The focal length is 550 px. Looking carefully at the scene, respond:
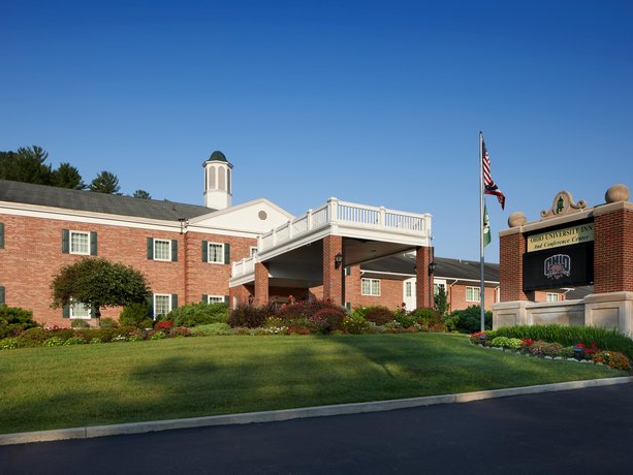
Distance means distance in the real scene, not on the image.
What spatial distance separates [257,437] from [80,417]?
3026 millimetres

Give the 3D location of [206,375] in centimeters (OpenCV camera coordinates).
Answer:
(-231, 289, 1156)

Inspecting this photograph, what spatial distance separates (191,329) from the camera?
22.3 m

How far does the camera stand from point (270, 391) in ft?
33.8

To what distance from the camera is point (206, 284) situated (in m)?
35.0

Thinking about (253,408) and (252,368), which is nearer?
(253,408)

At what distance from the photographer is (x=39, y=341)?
19.3 meters

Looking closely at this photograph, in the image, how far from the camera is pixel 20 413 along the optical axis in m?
8.66

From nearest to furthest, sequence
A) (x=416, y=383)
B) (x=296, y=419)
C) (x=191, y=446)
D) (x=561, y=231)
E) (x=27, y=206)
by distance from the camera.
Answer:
(x=191, y=446)
(x=296, y=419)
(x=416, y=383)
(x=561, y=231)
(x=27, y=206)

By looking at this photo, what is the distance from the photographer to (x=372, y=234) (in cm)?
2416

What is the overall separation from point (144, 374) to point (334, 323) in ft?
31.3

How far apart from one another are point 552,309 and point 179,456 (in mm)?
14547

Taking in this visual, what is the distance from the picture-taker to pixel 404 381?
1128 cm

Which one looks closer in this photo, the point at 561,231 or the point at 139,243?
the point at 561,231

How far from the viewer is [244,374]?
11.7 meters

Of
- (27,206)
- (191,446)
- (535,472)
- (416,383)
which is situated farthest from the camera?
(27,206)

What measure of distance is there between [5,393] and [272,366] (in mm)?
5335

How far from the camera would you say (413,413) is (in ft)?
29.5

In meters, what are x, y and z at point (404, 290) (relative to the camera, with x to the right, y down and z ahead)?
(6.58, 3.99, 41.48)

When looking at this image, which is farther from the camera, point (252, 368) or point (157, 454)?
point (252, 368)

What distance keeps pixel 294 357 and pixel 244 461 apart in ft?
24.2

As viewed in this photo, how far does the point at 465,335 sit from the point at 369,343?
678 centimetres

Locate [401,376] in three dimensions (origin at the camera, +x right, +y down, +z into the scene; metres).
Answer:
(1.81, 2.96, 11.81)
